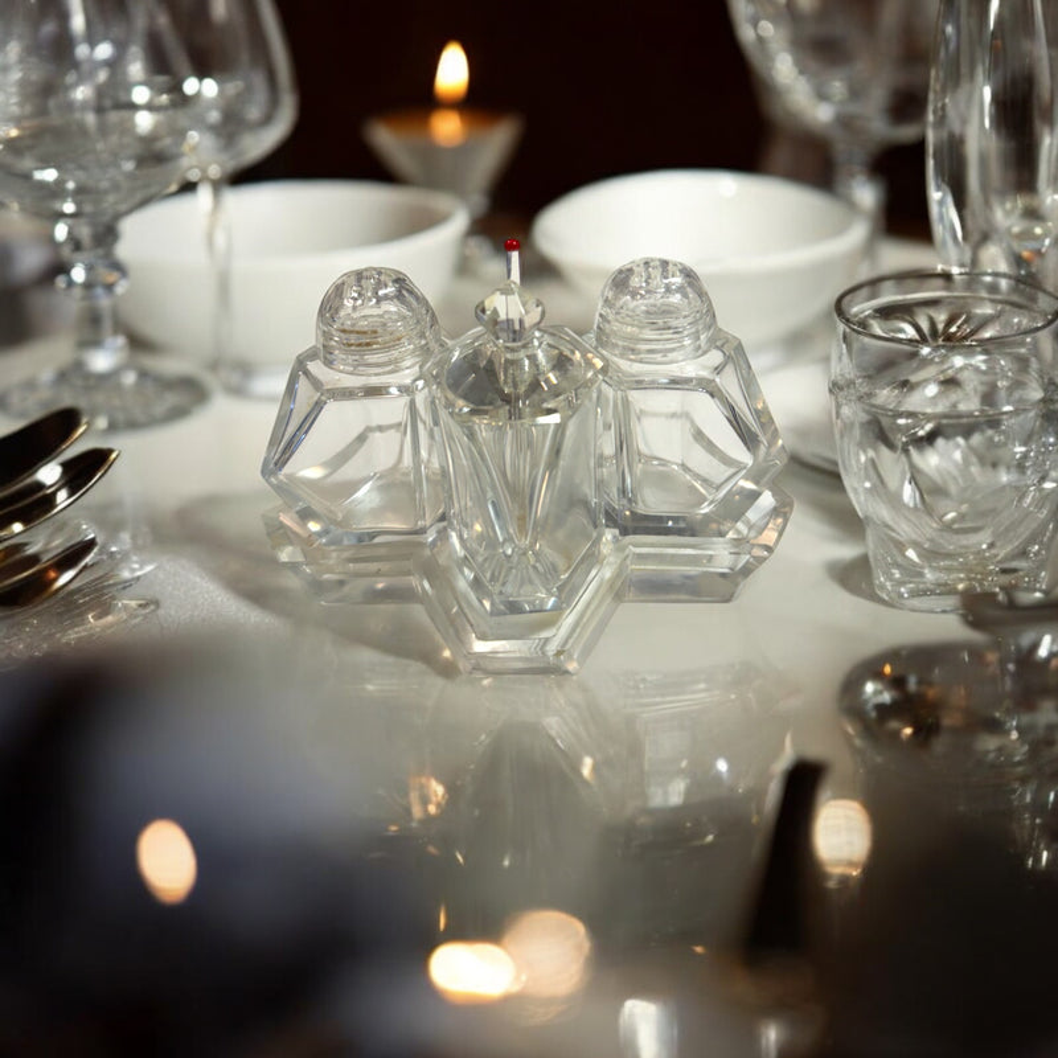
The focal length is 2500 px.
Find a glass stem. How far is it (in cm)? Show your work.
Pixel: (217, 263)
Edge pixels: (214, 176), (222, 374)
Size in the image = √((222 - 214)² + (374 - 176)²) = 198 px
Actual size ≈ 6.7 cm
Depth = focal length · actual size / size in the image = 2500 · 6.7 / 198 = 84.6 cm
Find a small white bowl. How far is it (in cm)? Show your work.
Pixel: (279, 262)
Edge pixels: (121, 299), (467, 217)
Size in the image = √((467 - 121)² + (299 - 217)²) = 356 px
Actual size ≈ 11.9 cm
Depth = focal length · actual size / size in the image = 2500 · 11.9 / 356 = 83.6 cm
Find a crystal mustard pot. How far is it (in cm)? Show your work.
Pixel: (519, 489)
Edge pixels: (511, 240), (523, 668)
Size in the image = √((523 - 511)² + (668 - 240)²) = 428 px
Actual size ≈ 10.9 cm
Depth = focal length · actual size / size in the image = 2500 · 10.9 / 428 = 63.7 cm
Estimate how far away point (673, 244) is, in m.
0.875
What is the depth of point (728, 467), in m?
0.663
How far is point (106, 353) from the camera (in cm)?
82.1
